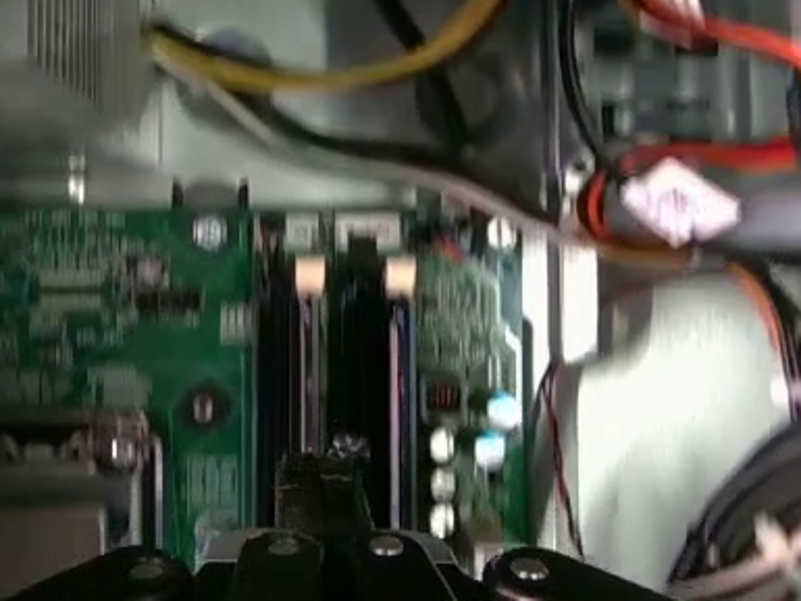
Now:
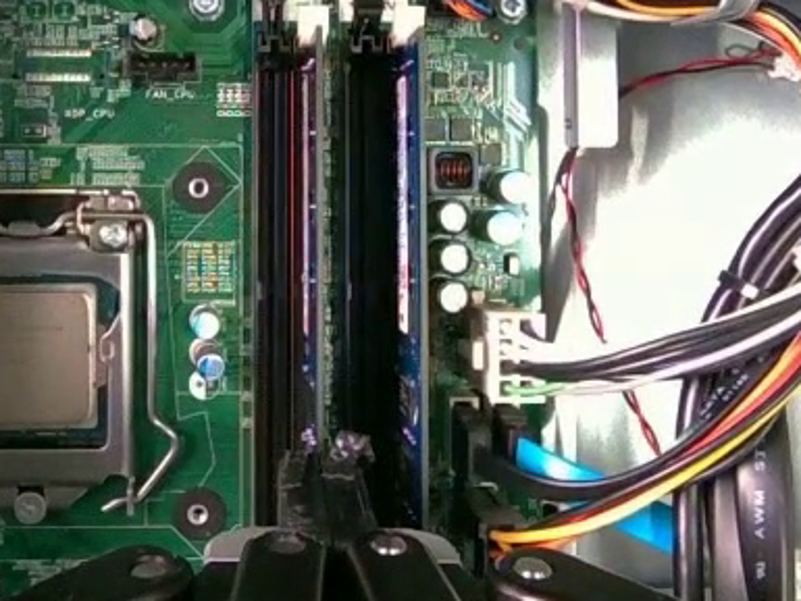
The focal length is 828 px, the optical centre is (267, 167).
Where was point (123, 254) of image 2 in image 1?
[133, 473]
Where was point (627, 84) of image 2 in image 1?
[608, 292]
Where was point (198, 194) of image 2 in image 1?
[203, 414]
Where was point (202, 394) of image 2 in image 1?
out of view
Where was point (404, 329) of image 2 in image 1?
hidden
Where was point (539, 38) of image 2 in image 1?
[524, 254]
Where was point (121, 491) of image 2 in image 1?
out of view
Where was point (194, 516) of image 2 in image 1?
out of view
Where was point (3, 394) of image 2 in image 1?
out of view
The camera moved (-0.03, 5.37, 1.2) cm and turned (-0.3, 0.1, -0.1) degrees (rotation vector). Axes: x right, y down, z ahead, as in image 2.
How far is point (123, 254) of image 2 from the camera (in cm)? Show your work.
Match in image 1: (133, 473)
Lens distortion: small
Without the rotation = (133, 473) rotated by (0.3, -0.1, 0.1) degrees = (131, 468)
Parallax in y = 468 - 254 = 214 px
Pixels from centre = 468 - 167 = 301 px
Depth = (focal length * move down - pixels from centre * move ahead) / parallax = (828 * 5.37 - 301 * 1.2) / 214 = (4446.36 - 361.2) / 214 = 4085.16 / 214 = 19.1 cm
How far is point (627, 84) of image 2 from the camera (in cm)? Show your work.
Match in image 1: (608, 292)
Lens distortion: small
Without the rotation = (608, 292) rotated by (0.3, -0.1, 0.1) degrees = (606, 288)
Parallax in y = 288 - 84 = 204 px
Pixels from centre = 288 - 167 = 121 px
Depth = (focal length * move down - pixels from centre * move ahead) / parallax = (828 * 5.37 - 121 * 1.2) / 204 = (4446.36 - 145.2) / 204 = 4301.16 / 204 = 21.1 cm
